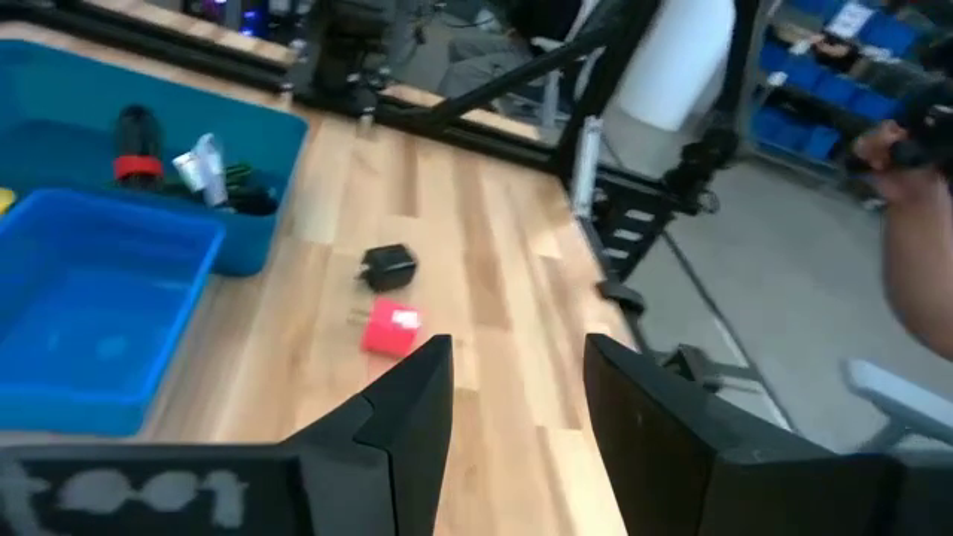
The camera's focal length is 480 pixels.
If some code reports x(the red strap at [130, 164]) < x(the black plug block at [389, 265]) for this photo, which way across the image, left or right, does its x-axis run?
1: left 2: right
2
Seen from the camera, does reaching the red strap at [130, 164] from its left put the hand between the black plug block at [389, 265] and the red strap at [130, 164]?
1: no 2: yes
1
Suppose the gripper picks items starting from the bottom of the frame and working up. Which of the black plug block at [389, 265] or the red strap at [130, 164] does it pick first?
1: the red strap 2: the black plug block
2
